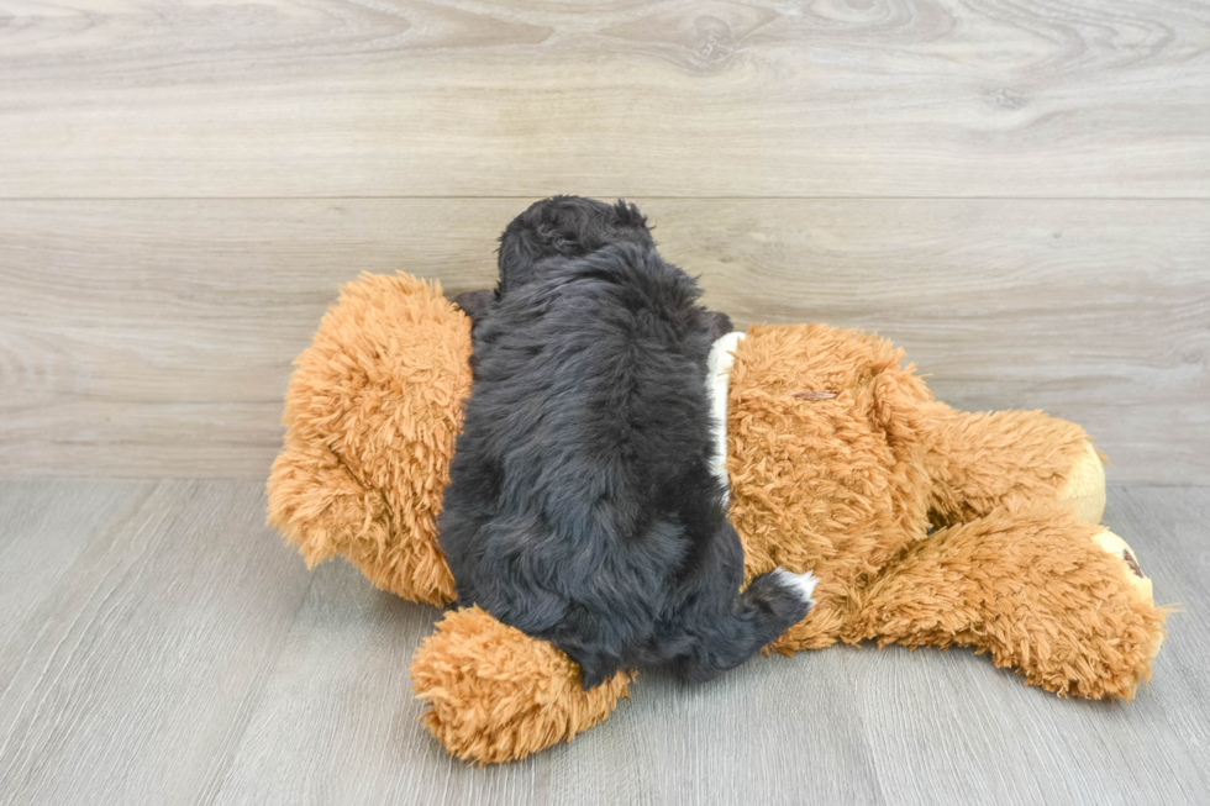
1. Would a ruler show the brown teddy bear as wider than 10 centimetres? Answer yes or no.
Yes.
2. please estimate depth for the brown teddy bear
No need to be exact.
59 centimetres.
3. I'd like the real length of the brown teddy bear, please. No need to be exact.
47 centimetres.
